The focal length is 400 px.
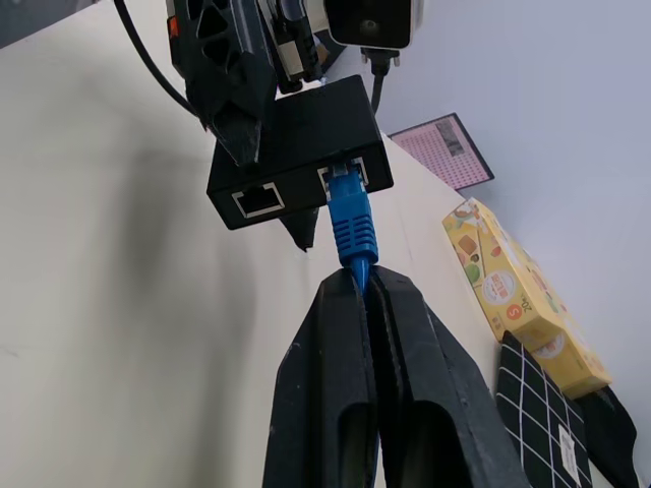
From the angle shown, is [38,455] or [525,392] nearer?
[38,455]

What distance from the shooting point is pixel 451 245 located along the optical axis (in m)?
0.585

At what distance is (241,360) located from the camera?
217 mm

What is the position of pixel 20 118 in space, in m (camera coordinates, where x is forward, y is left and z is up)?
(0.216, 0.163, 0.068)

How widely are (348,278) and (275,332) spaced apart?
0.554 ft

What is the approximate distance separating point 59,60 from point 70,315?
188mm

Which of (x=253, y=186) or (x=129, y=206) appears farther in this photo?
(x=129, y=206)

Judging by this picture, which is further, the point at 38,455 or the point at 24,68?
the point at 24,68

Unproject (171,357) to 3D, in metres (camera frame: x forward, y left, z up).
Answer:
(0.191, 0.071, -0.054)

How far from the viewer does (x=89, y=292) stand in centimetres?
18.2

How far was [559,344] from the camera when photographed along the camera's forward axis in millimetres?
485

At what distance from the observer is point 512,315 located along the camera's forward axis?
477mm

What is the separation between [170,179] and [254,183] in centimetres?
15.2

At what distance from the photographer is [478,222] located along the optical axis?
22.32 inches

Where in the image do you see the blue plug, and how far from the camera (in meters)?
(350, 216), 0.105 meters

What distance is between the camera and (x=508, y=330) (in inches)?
18.44

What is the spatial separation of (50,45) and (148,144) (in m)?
0.092

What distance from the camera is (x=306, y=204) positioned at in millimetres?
145
